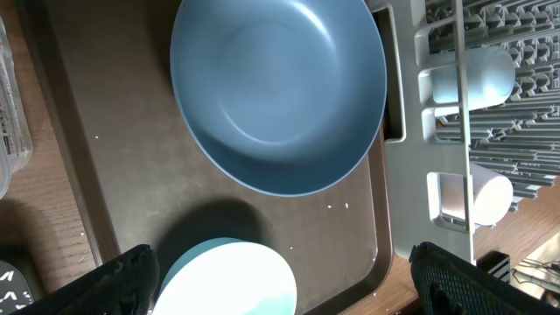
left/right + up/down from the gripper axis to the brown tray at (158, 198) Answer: Left by 4.0 inches and down by 2.4 inches.
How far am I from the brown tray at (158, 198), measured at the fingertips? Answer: Approx. 6.8 inches.
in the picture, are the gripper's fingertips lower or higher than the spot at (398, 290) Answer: Higher.
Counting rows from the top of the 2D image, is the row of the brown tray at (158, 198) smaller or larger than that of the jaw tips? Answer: Smaller.
